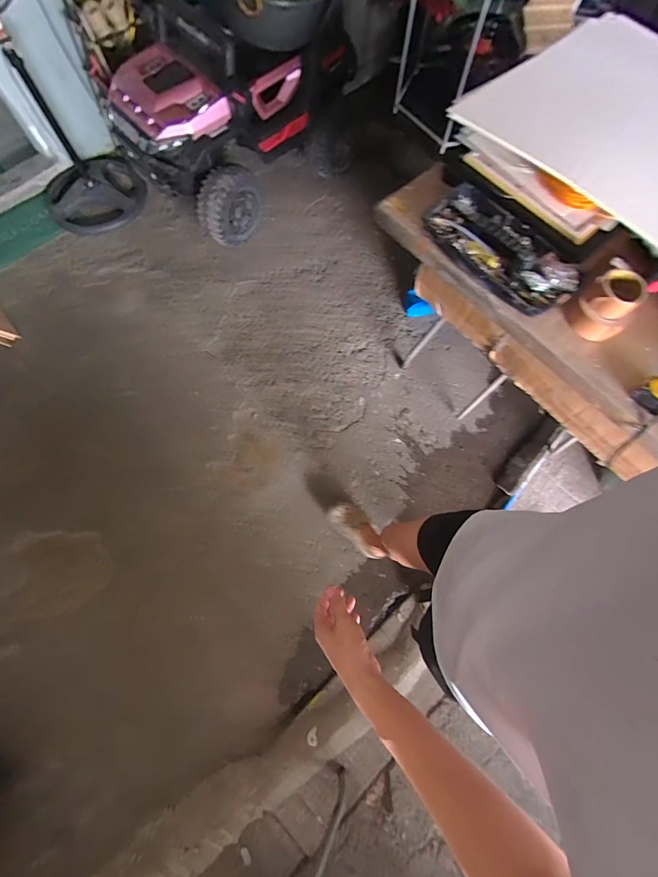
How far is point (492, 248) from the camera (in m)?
0.802
